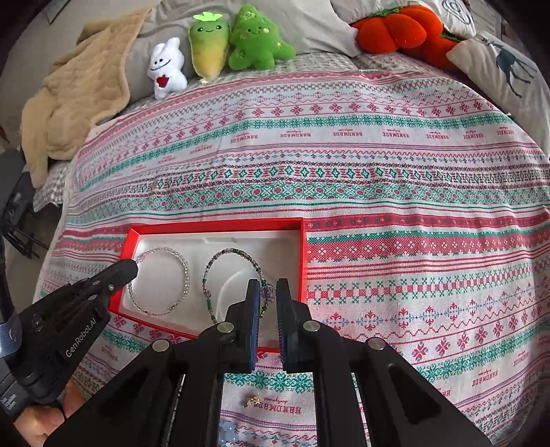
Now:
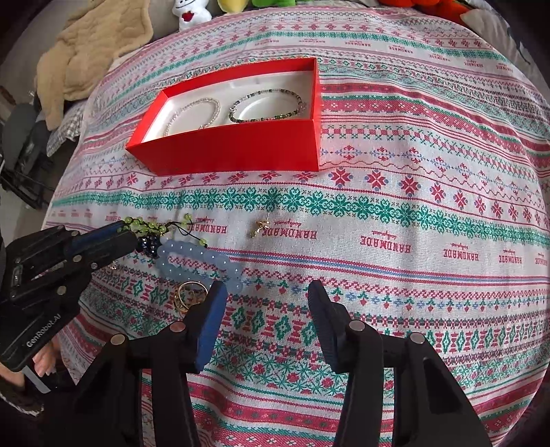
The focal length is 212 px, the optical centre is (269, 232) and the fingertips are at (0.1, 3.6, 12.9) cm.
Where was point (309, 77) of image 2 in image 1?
[295, 240]
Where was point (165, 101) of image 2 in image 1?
[137, 240]
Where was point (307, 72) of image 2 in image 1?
[292, 232]
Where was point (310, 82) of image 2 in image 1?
[296, 249]
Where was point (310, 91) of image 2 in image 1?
[297, 263]
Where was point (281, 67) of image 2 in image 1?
[261, 225]
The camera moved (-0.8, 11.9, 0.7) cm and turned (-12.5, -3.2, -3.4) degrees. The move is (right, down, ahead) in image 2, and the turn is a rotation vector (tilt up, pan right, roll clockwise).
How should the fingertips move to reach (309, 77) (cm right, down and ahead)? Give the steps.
In image 1: (295, 240)
Lens distortion: too large to triangulate
Depth by eye: about 15.6 cm
Right of the camera: about 3.7 cm
Down from the camera: about -14.5 cm
Offset = (right, down, depth) - fingertips = (3.7, -14.5, 15.6) - (0.1, 3.6, 12.9) = (3.6, -18.1, 2.7) cm
Between the fingers? no
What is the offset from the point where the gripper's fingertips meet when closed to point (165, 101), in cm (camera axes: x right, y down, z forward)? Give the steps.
In image 1: (137, 240)
Lens distortion: too large to triangulate
Depth by eye: about 20.5 cm
Right of the camera: about -13.1 cm
Down from the camera: about -16.4 cm
Offset = (right, down, depth) - fingertips = (-13.1, -16.4, 20.5) - (0.1, 3.6, 12.9) = (-13.2, -20.0, 7.6) cm
Between the fingers? no
